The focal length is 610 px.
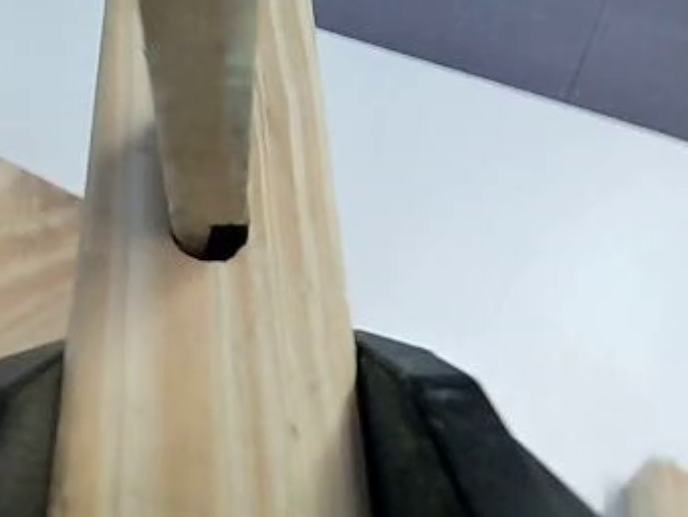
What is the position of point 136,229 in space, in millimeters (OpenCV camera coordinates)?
(-32, -5, 90)

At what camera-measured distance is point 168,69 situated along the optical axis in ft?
0.199

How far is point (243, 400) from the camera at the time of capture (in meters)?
0.078

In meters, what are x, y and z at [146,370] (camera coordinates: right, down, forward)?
(-0.026, 0.015, 0.078)

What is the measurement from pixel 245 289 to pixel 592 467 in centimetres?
17.3

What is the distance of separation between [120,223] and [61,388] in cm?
2.7

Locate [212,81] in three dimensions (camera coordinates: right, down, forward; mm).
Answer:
(-14, -18, 62)

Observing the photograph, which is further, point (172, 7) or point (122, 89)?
point (122, 89)

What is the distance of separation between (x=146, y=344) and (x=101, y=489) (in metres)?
0.019

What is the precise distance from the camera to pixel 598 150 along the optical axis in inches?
14.34

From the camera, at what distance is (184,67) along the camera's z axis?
6.1 cm

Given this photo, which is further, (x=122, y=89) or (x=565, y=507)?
(x=122, y=89)

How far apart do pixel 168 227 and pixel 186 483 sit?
0.124 ft

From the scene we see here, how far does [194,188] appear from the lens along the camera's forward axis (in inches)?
3.06

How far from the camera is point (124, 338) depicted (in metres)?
0.080

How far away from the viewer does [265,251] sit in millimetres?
92

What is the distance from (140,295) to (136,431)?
2.0 centimetres

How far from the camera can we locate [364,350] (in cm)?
8.8

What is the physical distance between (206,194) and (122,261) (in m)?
0.019

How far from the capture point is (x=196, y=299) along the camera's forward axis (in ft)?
0.277
